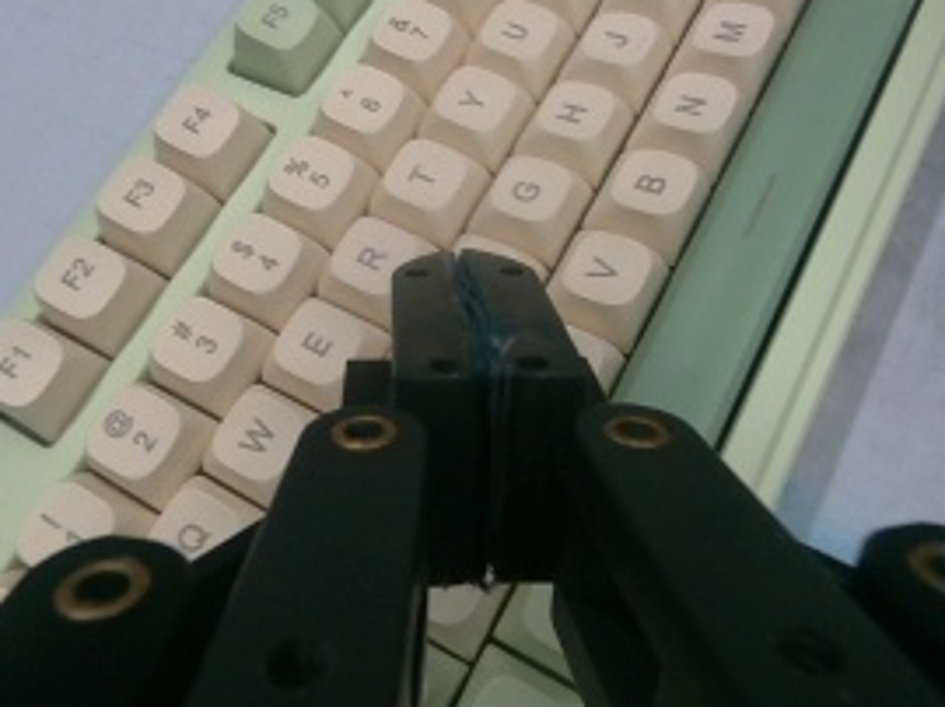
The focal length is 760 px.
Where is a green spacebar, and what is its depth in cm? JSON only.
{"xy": [691, 358], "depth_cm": 12.1}
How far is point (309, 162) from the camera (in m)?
0.142
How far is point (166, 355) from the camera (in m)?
0.131
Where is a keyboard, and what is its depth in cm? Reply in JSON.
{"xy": [635, 117], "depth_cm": 14.4}
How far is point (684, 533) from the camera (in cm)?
6.4
